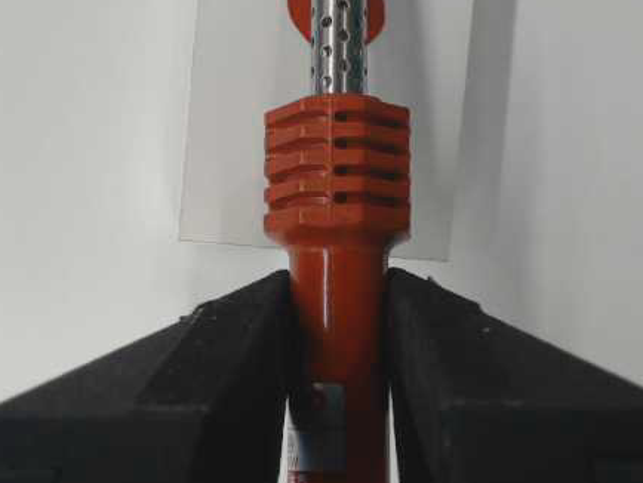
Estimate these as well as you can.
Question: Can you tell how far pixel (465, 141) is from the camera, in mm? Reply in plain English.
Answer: From the viewpoint of this photo, pixel (465, 141) is 219 millimetres away.

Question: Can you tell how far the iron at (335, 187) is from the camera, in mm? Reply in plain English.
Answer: From the viewpoint of this photo, the iron at (335, 187) is 149 millimetres away.

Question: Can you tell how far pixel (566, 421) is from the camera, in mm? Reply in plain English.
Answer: From the viewpoint of this photo, pixel (566, 421) is 81 millimetres away.

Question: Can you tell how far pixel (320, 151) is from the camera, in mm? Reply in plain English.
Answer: From the viewpoint of this photo, pixel (320, 151) is 151 millimetres away.

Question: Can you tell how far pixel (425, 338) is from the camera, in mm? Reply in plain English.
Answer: From the viewpoint of this photo, pixel (425, 338) is 111 millimetres away.

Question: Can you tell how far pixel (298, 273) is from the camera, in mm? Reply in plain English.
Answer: From the viewpoint of this photo, pixel (298, 273) is 153 millimetres away.

